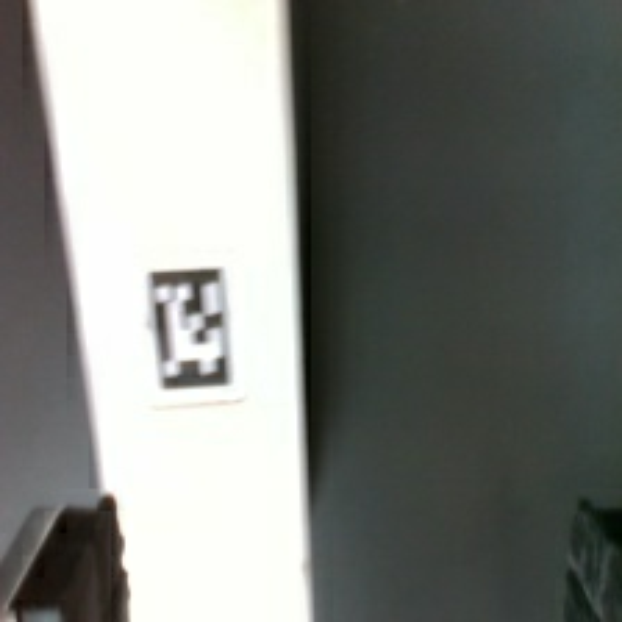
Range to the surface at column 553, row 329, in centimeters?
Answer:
15.9 cm
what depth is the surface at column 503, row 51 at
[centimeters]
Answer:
14.0 cm
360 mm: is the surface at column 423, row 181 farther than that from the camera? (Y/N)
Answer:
N
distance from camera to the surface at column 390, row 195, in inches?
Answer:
5.8 in
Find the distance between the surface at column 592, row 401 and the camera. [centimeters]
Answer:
16.4 cm
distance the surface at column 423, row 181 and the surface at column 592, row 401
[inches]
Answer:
3.2 in
